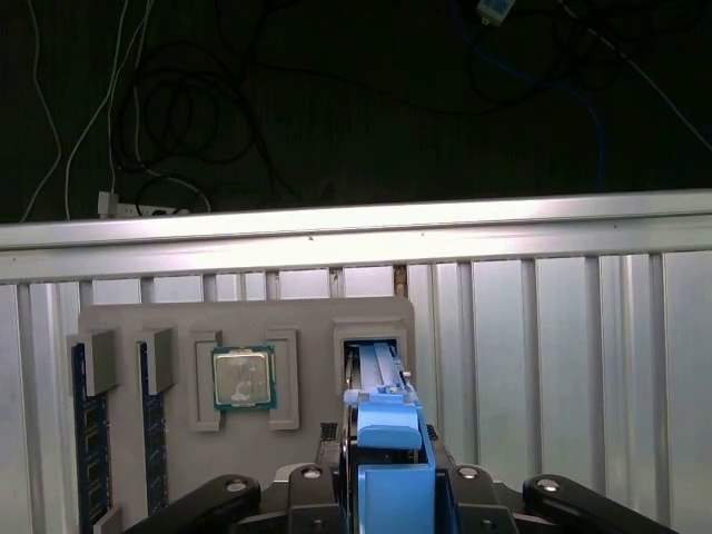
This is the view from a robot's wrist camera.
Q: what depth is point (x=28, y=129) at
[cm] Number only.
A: 112.5
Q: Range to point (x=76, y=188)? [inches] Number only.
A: 44.2
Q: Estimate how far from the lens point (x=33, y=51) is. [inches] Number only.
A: 44.2
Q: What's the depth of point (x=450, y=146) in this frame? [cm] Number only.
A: 111.0
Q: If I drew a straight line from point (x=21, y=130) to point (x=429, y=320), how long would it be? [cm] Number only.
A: 130.8
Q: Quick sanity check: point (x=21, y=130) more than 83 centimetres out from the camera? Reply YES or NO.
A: YES
